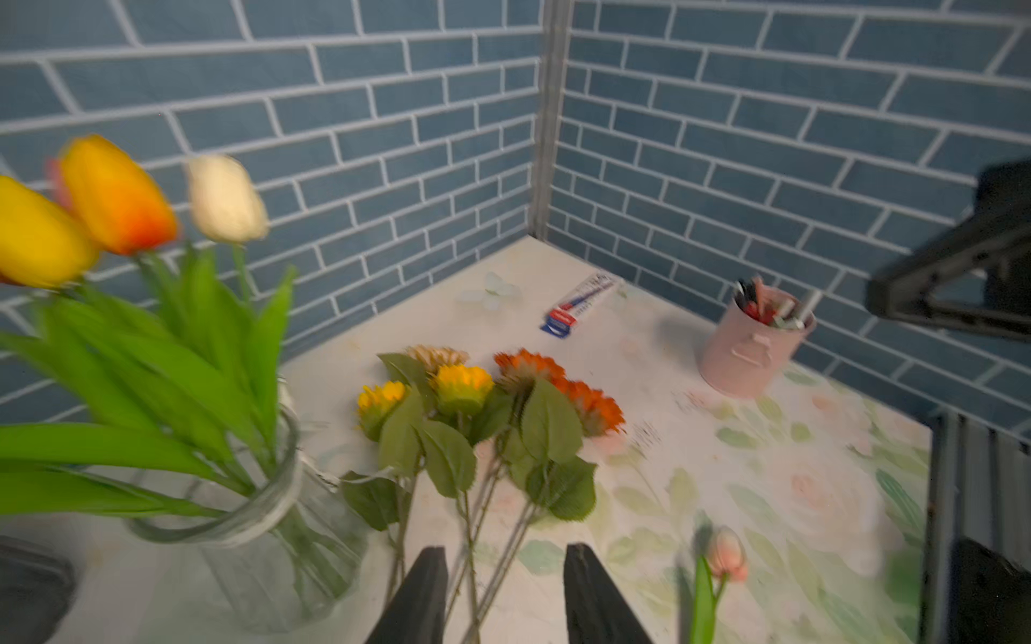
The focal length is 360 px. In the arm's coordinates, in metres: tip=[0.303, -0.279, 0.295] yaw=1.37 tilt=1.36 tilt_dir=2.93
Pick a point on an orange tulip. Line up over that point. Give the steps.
Orange tulip: pixel (120, 204)
Spot straight below the gripper: below the image
Offset right in the image ≈ -0.174 m
Offset up in the image ≈ 0.120 m
Image right, in the arm's axes = (cos(yaw), sin(yaw)) = (cos(1.37), sin(1.37)) = (0.199, 0.980)
Image up, in the arm's axes = (-sin(yaw), cos(yaw)) = (-0.980, 0.199)
Move = offset right × image right + offset up × image up = -0.174 × (0.199, 0.980) + 0.120 × (-0.980, 0.199) = (-0.152, -0.147) m
Target = tip + move = (0.303, -0.279) + (-0.152, -0.147) = (0.151, -0.426) m
Length of the move = √((-0.152)² + (-0.147)²) = 0.211 m
Lined up before the move (within 0.02 m)? 0.211 ≥ 0.02, so no
